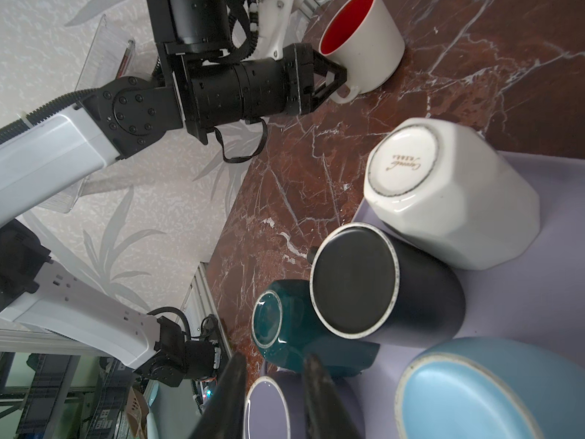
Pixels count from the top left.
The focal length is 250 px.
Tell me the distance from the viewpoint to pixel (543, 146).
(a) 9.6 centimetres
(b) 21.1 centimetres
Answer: b
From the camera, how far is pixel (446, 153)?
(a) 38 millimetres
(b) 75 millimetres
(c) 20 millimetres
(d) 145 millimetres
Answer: d
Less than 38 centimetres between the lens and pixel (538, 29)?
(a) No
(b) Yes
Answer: b
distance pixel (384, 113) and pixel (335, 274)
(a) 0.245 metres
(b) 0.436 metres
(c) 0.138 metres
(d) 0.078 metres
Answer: a
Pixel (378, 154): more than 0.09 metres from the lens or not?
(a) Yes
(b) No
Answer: a
